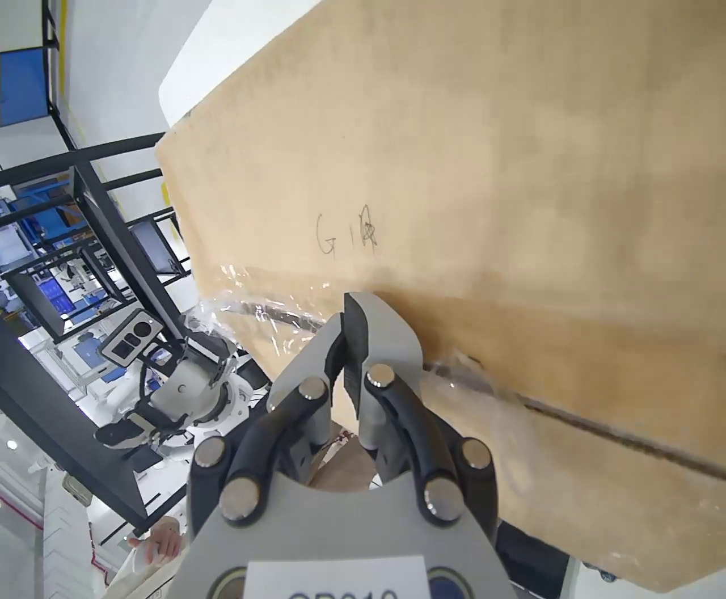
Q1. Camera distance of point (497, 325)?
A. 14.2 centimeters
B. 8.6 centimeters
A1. B.

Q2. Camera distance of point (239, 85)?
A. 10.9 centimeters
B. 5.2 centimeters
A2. A.

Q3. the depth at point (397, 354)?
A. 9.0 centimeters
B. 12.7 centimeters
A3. A.

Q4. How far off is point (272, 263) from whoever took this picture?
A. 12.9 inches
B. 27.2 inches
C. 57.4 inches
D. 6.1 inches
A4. D.

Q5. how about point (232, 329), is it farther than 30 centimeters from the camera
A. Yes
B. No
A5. B.

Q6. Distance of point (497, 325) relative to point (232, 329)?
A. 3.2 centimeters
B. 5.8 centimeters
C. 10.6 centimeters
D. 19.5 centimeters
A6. D.

